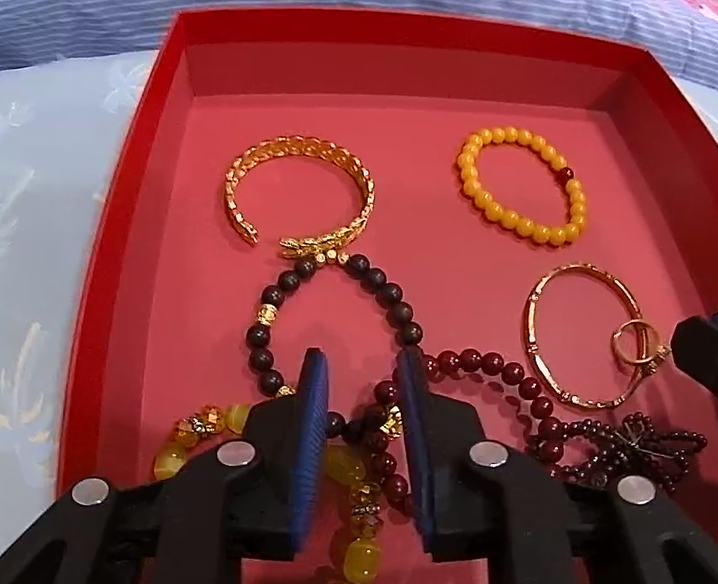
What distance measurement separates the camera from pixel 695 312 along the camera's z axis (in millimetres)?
181

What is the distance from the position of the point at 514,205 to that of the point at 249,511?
17.0 centimetres

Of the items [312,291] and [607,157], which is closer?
[312,291]

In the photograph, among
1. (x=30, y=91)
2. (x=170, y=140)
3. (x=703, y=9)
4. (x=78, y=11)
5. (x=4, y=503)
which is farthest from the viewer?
(x=703, y=9)

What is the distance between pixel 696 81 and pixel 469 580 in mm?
399

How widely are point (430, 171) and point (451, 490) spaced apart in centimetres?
15.4

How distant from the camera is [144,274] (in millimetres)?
156

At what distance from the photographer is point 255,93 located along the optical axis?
216 mm

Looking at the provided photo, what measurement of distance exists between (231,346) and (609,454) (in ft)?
0.431

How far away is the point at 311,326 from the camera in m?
0.165

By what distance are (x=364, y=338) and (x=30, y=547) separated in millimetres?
126

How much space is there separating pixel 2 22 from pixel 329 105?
25.2cm

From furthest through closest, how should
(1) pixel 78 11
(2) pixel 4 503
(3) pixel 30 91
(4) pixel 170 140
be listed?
1. (1) pixel 78 11
2. (3) pixel 30 91
3. (4) pixel 170 140
4. (2) pixel 4 503

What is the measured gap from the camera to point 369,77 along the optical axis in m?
0.214

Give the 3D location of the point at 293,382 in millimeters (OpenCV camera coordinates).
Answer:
(-21, 29, 154)

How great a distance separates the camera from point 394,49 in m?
0.202

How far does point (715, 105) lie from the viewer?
10.76 inches

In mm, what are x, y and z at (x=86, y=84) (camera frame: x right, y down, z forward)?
(-151, -110, 219)

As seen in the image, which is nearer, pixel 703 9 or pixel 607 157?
pixel 607 157

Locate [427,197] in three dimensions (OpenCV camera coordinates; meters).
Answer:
(0.028, -0.039, 0.197)

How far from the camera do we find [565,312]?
17.7 cm

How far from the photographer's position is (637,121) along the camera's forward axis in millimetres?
219
